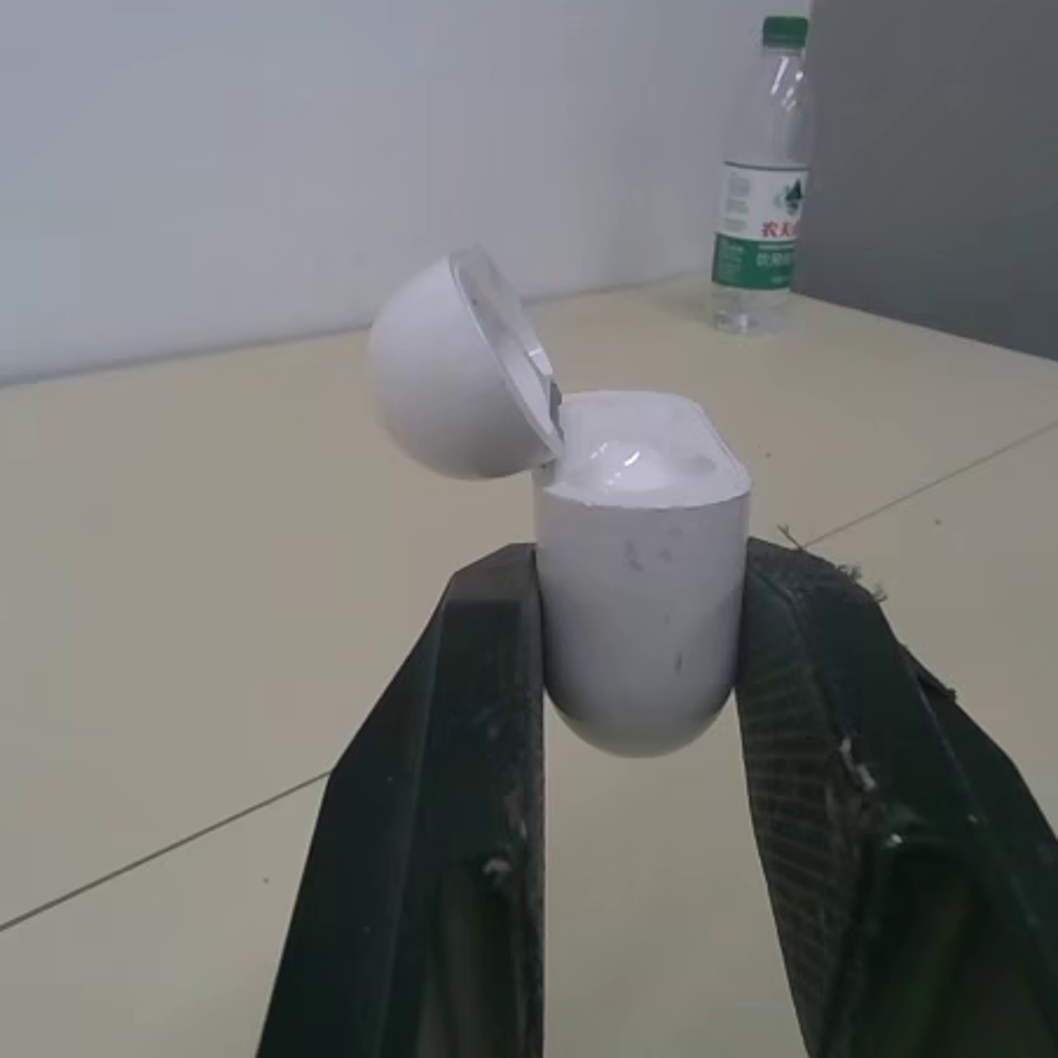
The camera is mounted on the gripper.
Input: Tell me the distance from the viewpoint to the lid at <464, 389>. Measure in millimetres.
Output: 78 mm
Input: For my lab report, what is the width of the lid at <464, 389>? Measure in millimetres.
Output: 16 mm
